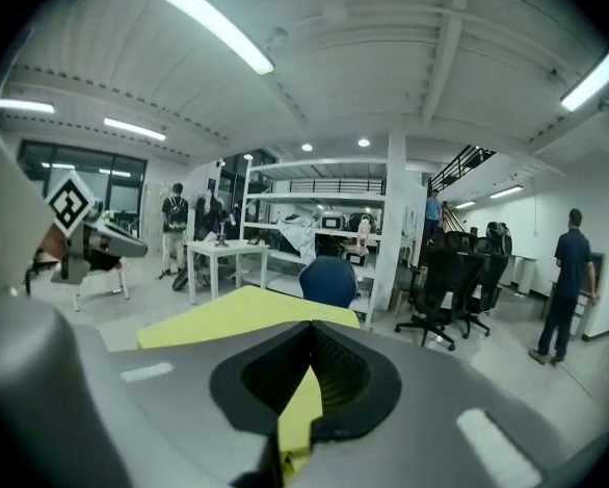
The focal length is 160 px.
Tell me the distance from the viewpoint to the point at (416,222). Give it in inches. 132.6 in
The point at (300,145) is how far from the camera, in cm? 653.1 cm
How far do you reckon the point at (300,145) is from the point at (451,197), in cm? 643.0 cm
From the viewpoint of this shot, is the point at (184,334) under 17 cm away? no
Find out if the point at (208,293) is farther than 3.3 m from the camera no
